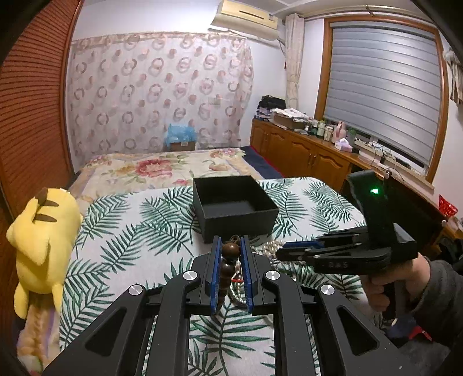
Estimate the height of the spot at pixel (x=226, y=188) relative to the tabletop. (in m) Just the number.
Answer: 0.030
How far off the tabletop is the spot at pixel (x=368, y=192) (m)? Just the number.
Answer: 0.168
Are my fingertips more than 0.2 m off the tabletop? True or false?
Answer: false
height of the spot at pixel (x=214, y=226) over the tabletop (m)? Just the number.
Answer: 0.039
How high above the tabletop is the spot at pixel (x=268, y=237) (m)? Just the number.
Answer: 0.000
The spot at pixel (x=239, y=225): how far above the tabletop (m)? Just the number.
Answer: 0.035
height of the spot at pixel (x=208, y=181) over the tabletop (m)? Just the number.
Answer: 0.049
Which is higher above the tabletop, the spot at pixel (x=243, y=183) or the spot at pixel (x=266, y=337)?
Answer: spot at pixel (x=243, y=183)
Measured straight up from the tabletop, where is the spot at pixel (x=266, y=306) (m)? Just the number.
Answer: 0.152
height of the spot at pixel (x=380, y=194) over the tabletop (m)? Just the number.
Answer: 0.173
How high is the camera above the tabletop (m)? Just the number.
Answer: 0.223
